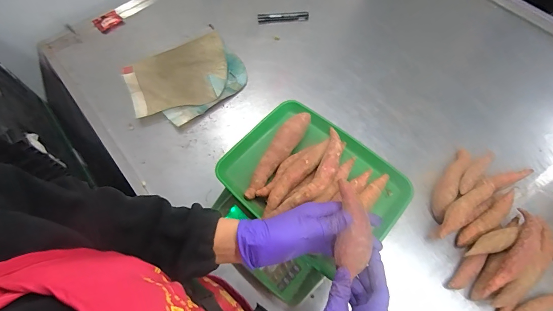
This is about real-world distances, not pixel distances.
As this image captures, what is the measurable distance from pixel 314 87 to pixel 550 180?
21.02 inches

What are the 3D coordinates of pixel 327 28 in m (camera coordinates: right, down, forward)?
(0.140, -0.351, 0.876)

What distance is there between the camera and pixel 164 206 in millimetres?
381

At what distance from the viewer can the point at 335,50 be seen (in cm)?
83.4

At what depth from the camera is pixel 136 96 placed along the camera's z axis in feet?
2.442

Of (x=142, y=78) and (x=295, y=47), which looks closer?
(x=142, y=78)

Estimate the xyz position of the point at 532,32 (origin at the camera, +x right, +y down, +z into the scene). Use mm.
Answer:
(705, -339, 871)

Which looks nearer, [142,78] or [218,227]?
[218,227]

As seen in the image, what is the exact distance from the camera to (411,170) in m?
0.674

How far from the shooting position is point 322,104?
75.2 centimetres

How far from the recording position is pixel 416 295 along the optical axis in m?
0.554

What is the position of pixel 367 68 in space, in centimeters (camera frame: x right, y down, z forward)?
(23.3, -22.0, 80.3)

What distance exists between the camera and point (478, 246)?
0.545 m

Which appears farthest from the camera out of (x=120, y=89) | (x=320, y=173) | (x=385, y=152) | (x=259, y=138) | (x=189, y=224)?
(x=120, y=89)

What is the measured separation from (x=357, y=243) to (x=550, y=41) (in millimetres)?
886

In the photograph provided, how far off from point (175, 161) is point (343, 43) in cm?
53.4

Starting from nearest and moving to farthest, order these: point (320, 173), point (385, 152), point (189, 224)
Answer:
point (189, 224)
point (320, 173)
point (385, 152)

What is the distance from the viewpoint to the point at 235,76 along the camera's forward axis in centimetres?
78.9

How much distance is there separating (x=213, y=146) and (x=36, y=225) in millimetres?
478

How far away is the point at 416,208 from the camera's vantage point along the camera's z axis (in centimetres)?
63.4

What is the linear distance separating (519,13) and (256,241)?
3.305 feet

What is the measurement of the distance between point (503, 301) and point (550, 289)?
11.1 cm

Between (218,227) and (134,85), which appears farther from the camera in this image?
(134,85)
